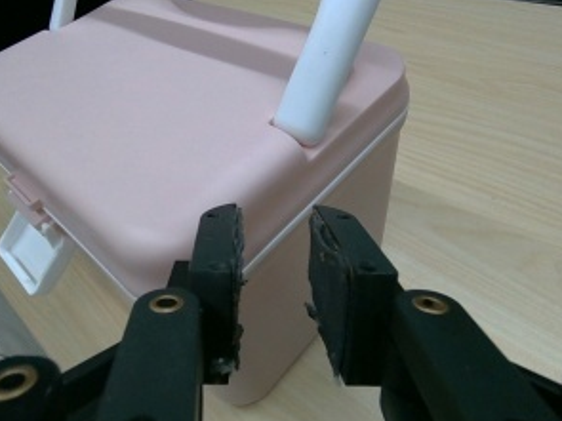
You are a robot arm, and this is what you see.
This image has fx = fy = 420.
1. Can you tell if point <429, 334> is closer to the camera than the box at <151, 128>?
yes
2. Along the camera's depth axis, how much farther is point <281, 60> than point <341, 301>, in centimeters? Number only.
10.5
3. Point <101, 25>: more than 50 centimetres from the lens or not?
no
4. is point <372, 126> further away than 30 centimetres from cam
no
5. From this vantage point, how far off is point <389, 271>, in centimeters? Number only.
7.5
